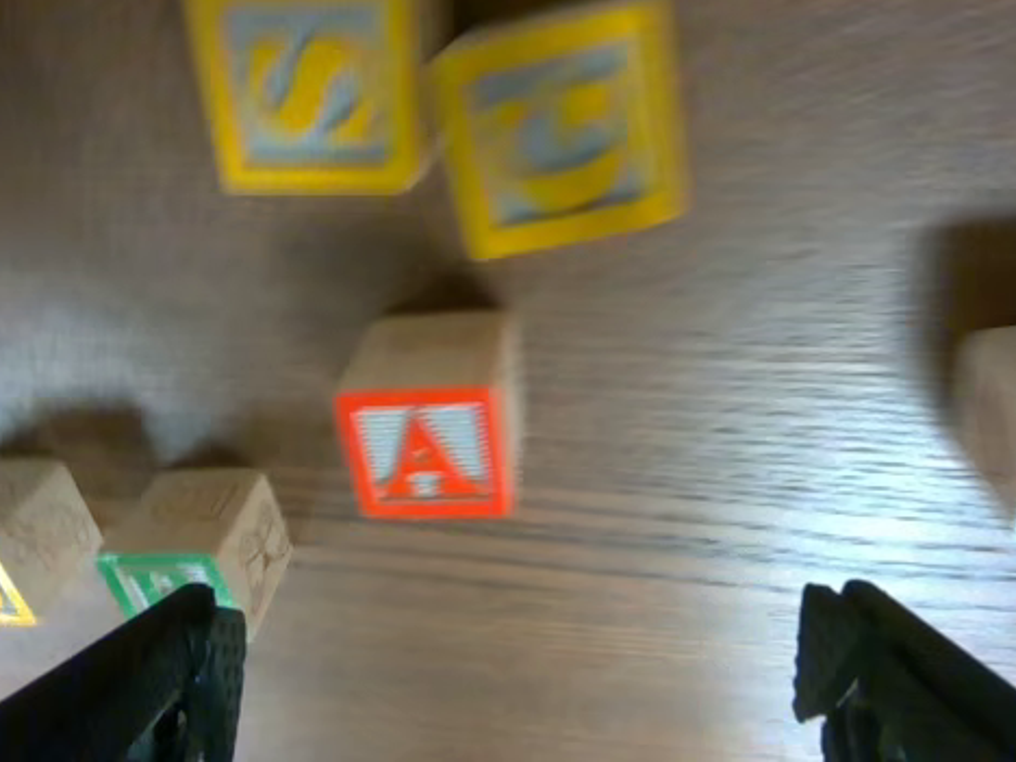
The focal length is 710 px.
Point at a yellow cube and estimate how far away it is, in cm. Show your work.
Pixel: (554, 81)
Endpoints: (447, 151), (676, 103)
Apparent size = √((676 − 447)² + (151 − 103)²) = 234 px
Actual size ≈ 3.3 cm
Distance = focal length × actual size / apparent size = 710 × 3.3 / 234 = 10.0 cm
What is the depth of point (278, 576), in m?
0.18
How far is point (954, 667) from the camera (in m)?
0.07
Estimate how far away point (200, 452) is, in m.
0.18
